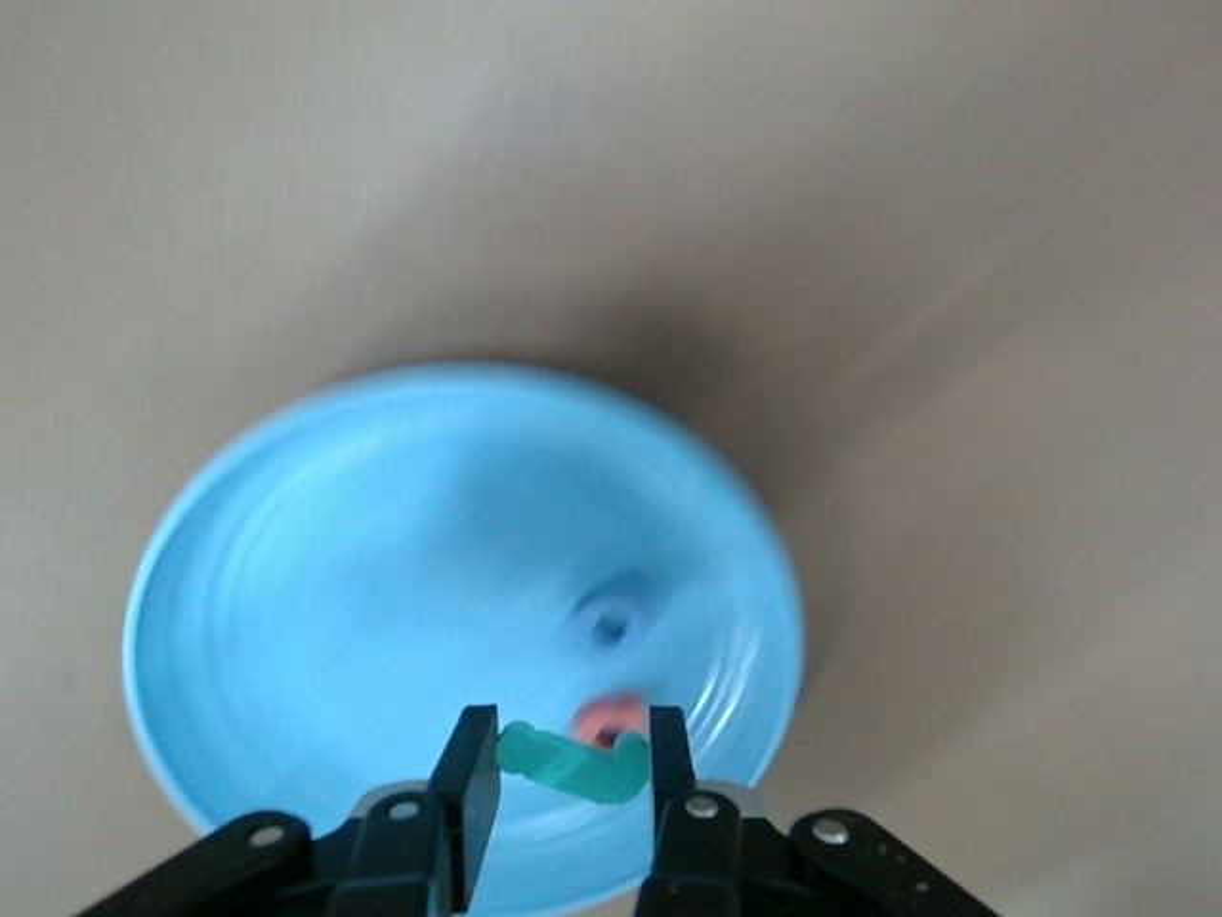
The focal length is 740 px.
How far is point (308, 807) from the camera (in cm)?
24.4
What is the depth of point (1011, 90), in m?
0.200
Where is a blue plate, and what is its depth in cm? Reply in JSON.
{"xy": [434, 539], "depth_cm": 22.2}
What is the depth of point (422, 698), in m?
0.240
